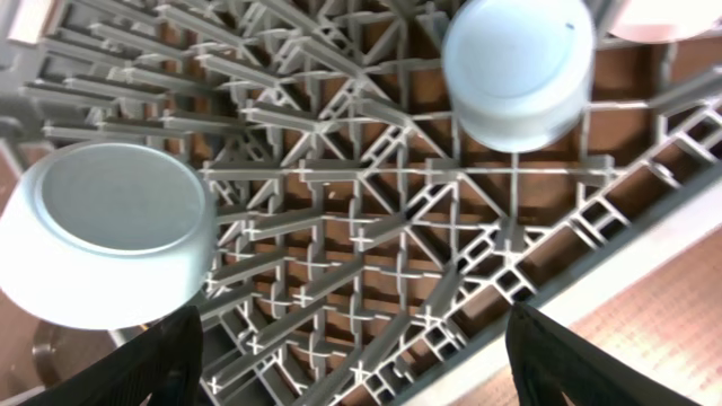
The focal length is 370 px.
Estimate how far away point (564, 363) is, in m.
0.07
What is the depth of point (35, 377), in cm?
54.3
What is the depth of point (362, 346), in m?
0.29
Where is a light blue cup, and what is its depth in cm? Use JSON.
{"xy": [519, 68], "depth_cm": 14.7}
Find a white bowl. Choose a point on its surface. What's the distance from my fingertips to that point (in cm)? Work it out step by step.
Where the fingertips would meet: pixel (356, 335), depth ≈ 9.5 cm
White bowl: pixel (107, 236), depth ≈ 18.5 cm
Ahead = object depth - fingertip depth = 18.5 - 9.5 = 9.0 cm
Right of the fingertips ≈ -12.7 cm
Down from the fingertips ≈ -1.7 cm
Distance = sqrt(ahead^2 + right^2 + down^2) = sqrt(9.0^2 + (-12.7)^2 + (-1.7)^2) = 15.7 cm
